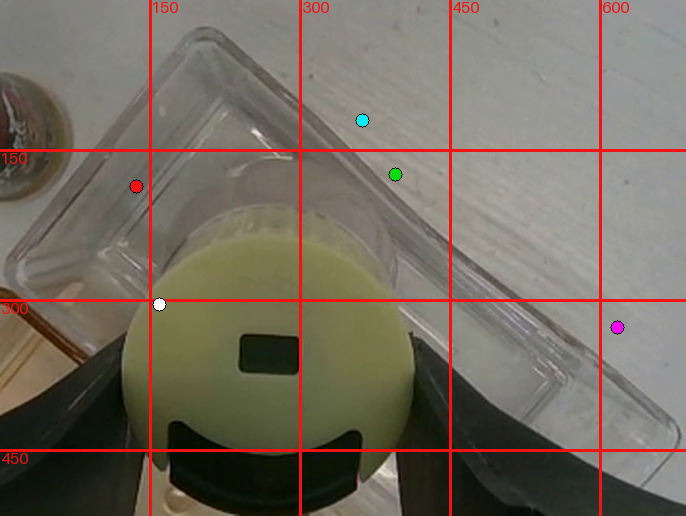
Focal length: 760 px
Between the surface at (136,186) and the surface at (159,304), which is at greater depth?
surface at (136,186)

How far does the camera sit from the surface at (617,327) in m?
0.258

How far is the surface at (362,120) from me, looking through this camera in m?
0.246

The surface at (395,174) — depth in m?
0.249

